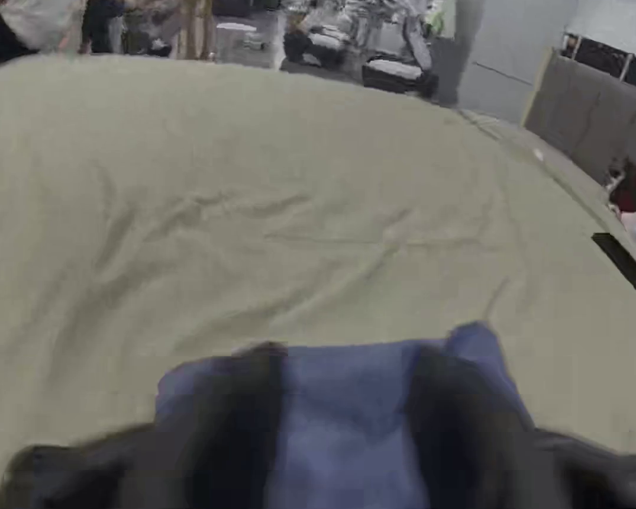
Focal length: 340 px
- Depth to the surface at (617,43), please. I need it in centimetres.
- around 376cm
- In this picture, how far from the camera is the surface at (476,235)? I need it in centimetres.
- around 44cm
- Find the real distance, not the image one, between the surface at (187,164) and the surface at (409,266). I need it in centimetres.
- around 32cm
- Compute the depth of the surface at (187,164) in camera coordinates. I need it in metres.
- around 0.43m
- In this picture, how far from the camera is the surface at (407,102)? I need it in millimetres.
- around 968mm
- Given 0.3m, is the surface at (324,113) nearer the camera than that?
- no
